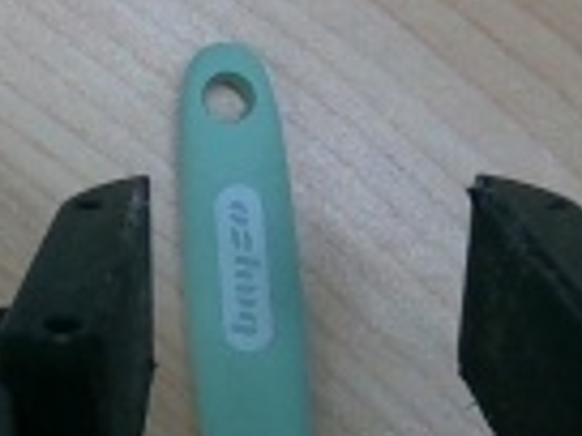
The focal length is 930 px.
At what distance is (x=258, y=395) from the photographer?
140mm

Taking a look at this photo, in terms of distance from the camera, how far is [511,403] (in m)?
0.093

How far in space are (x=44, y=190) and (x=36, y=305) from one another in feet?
0.234

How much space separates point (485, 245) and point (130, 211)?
3.7 centimetres

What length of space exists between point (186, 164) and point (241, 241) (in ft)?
0.049

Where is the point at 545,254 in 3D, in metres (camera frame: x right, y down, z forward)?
(0.023, 0.003, 0.087)

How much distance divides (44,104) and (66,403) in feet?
0.267

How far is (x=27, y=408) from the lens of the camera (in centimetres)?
7.3

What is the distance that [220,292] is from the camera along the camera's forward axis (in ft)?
0.460

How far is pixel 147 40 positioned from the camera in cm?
14.7

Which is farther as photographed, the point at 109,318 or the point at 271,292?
the point at 271,292

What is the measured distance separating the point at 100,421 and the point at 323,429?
78 mm

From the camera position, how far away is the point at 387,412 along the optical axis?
149mm

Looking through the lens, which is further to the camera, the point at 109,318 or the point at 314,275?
the point at 314,275

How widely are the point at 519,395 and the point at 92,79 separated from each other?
0.283 ft

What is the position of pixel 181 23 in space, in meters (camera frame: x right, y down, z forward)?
(-0.018, -0.031, 0.148)

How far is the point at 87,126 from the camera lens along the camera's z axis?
146mm

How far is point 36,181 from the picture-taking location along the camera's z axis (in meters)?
0.144

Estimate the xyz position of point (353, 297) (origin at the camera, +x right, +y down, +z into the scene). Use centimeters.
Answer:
(1.0, 1.3, 15.0)

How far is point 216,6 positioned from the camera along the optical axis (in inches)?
5.87
